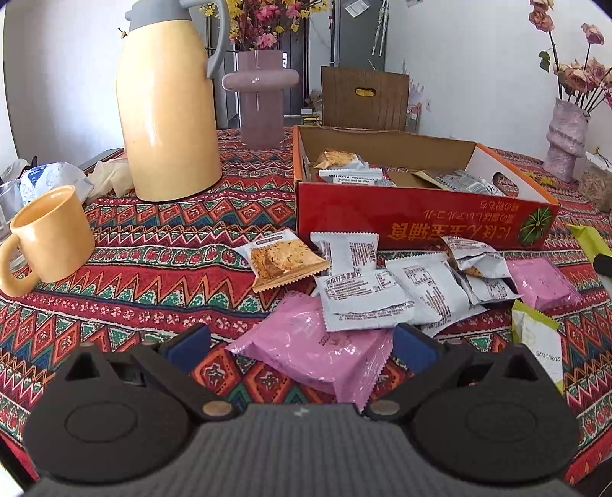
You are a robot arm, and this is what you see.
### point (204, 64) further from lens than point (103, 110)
no

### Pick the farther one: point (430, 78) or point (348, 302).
point (430, 78)

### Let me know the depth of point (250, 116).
502 mm

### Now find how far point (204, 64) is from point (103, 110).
2981 mm

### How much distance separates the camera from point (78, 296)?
214 mm

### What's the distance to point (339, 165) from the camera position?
316 mm

